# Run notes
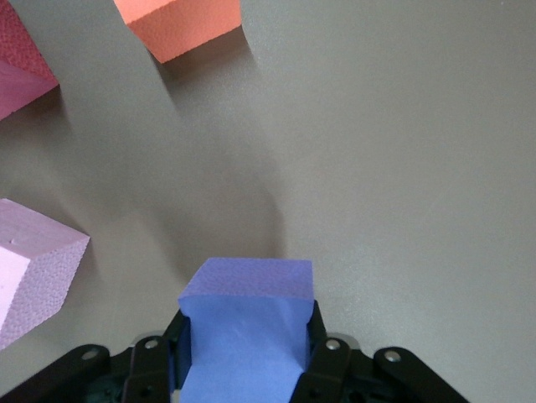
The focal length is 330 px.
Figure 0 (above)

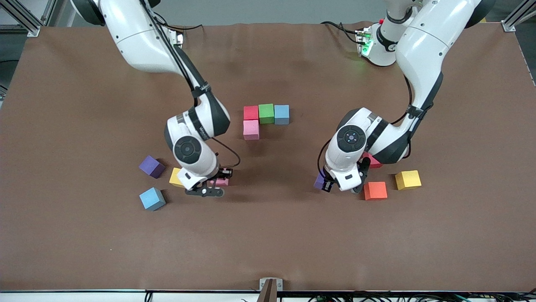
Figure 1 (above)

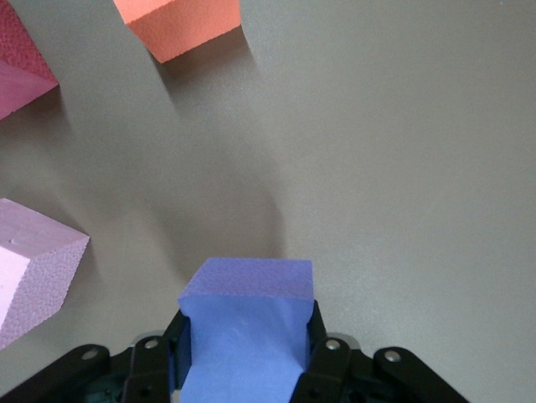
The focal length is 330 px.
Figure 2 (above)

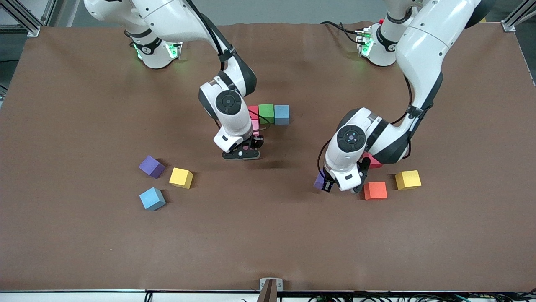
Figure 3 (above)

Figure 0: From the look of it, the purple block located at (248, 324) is 132mm from the camera.
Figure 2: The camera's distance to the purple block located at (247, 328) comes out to 132mm.
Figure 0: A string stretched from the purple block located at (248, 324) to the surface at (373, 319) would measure 139mm.
